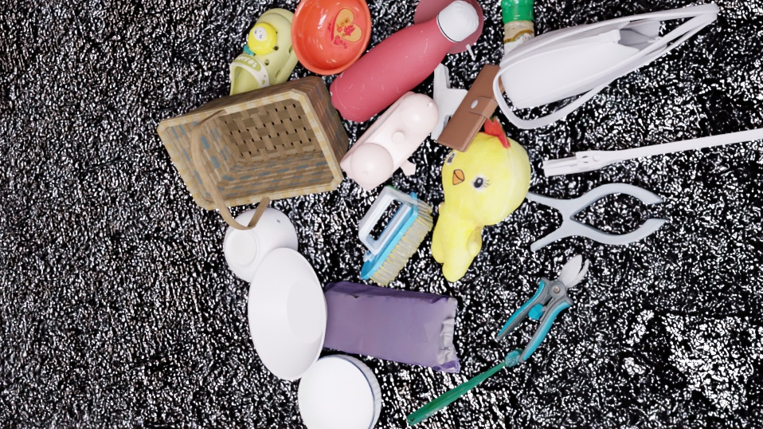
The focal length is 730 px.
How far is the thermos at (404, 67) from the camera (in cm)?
93.5
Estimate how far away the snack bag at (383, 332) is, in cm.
97.0
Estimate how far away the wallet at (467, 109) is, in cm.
91.0
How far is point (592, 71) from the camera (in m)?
0.73
